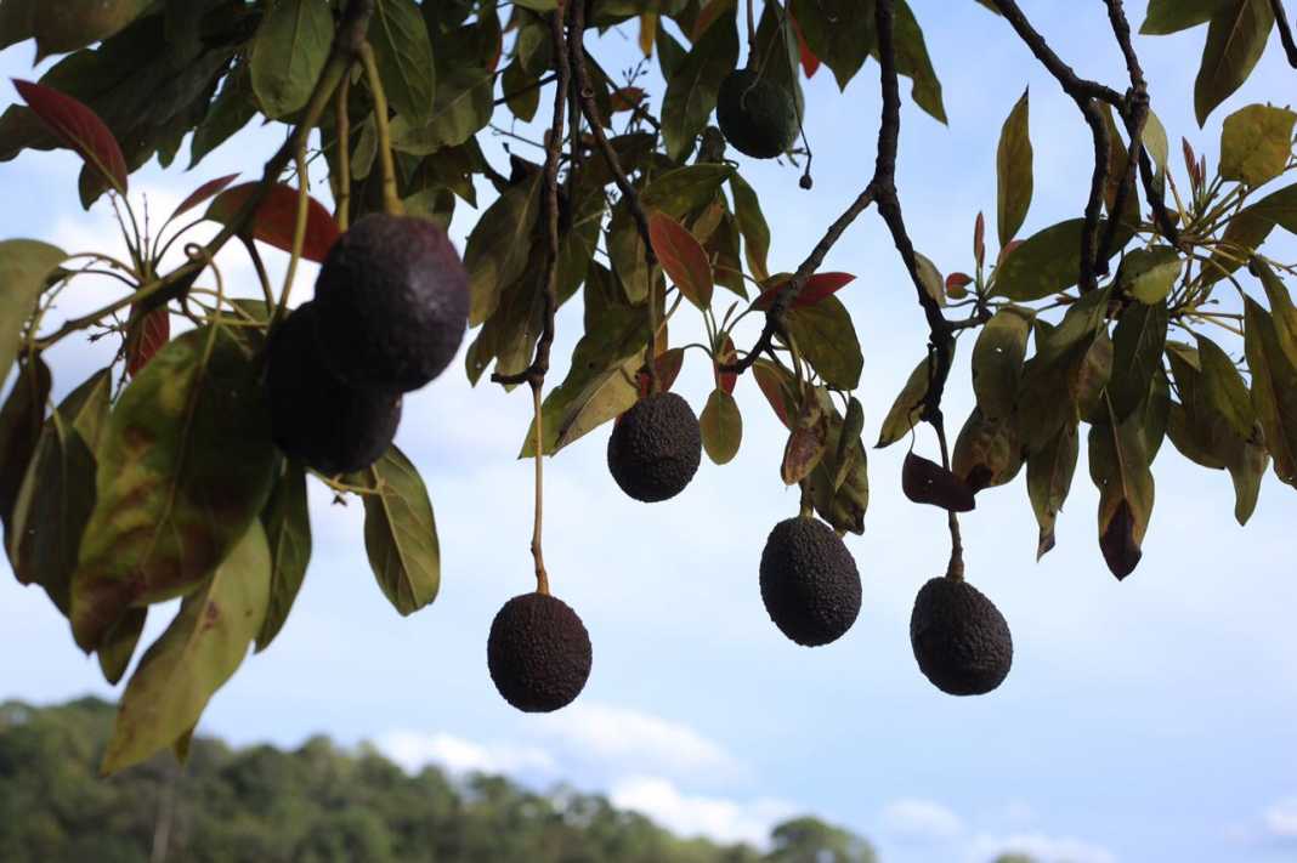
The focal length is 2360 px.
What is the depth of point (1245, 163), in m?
1.839
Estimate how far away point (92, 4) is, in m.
1.501
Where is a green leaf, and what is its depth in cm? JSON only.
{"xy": [173, 478], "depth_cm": 121.5}
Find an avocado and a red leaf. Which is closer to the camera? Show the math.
Avocado: pixel (392, 304), depth ≈ 112.8 cm
Red leaf: pixel (279, 219), depth ≈ 132.0 cm
Depths: 112.8 < 132.0
Closer to the camera: avocado
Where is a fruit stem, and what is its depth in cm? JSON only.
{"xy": [539, 490], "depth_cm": 160.5}
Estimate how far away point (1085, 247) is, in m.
1.803
